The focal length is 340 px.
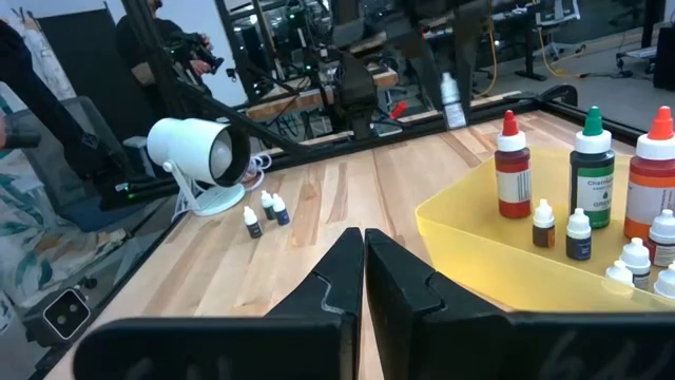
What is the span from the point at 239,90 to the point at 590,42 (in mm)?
4955

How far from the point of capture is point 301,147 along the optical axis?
75.7cm

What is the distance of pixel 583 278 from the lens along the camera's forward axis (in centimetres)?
21.4

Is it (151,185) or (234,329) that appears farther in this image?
(151,185)

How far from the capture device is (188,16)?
2.706 meters

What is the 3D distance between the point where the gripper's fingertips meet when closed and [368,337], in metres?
0.212

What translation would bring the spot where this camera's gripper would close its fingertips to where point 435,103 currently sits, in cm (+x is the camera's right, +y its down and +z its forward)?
(7.8, -9.4, 19.6)

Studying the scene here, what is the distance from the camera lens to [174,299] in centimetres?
41.1

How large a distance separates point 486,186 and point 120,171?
791 millimetres

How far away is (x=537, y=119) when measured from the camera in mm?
646

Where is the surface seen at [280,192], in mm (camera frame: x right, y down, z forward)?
(-104, 8, 641)

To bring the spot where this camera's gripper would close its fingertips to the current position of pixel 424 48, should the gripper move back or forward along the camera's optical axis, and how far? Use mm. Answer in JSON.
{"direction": "forward", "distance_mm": 180}

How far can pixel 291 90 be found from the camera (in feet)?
6.063

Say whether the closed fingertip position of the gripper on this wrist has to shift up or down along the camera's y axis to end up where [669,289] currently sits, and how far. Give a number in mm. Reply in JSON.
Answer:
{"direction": "down", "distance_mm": 47}

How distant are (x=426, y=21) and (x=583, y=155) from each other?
19.0 centimetres

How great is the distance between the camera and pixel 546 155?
0.377 meters

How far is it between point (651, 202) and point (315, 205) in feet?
1.319

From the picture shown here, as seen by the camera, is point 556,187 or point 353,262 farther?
point 556,187

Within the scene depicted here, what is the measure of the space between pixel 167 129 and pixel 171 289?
289mm

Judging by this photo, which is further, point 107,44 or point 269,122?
point 107,44

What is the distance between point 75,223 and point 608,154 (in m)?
2.289

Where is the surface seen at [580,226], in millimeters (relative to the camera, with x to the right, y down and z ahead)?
(213, 33, 295)

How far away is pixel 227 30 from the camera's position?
2.835 meters

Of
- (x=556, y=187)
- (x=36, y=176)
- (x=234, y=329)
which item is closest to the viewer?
(x=234, y=329)

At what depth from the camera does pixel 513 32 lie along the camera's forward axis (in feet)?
14.134

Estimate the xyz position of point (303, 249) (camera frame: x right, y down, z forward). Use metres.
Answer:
(-0.042, 0.079, 0.445)

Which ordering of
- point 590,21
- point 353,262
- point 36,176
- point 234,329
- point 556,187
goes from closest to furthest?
1. point 234,329
2. point 353,262
3. point 556,187
4. point 36,176
5. point 590,21
